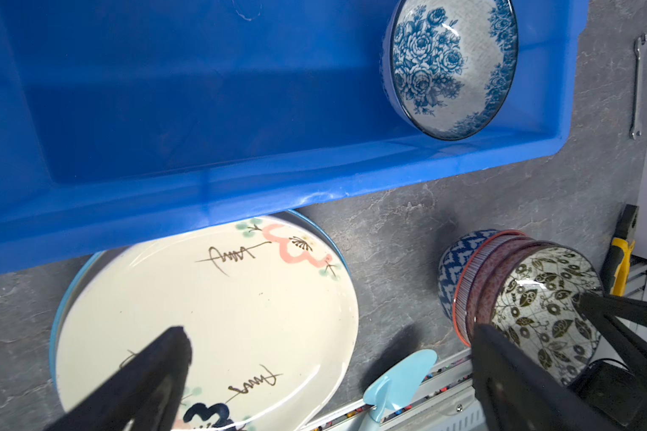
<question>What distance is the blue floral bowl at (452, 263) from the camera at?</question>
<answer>28 centimetres</answer>
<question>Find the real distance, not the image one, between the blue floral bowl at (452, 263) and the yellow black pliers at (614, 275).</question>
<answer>37 centimetres</answer>
